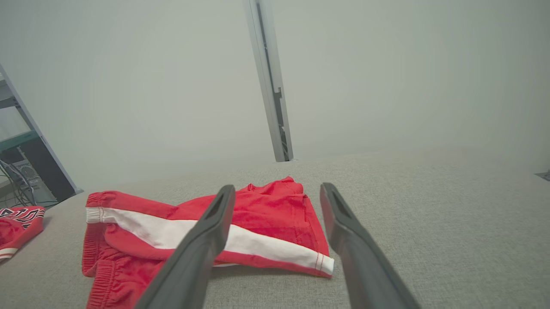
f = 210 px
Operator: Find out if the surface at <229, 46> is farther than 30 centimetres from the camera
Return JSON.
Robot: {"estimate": true}
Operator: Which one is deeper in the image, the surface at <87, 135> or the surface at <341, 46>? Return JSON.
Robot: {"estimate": "surface at <87, 135>"}
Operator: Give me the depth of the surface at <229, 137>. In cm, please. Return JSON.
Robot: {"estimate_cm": 77.4}
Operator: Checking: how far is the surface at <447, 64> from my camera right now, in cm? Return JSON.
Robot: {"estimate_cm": 60.4}
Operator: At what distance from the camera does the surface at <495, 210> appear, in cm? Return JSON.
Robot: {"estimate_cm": 24.3}
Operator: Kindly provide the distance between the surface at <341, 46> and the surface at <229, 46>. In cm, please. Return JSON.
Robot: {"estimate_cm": 33.7}
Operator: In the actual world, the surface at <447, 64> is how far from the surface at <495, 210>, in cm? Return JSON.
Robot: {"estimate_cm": 56.6}
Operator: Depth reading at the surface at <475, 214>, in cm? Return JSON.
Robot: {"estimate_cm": 24.2}
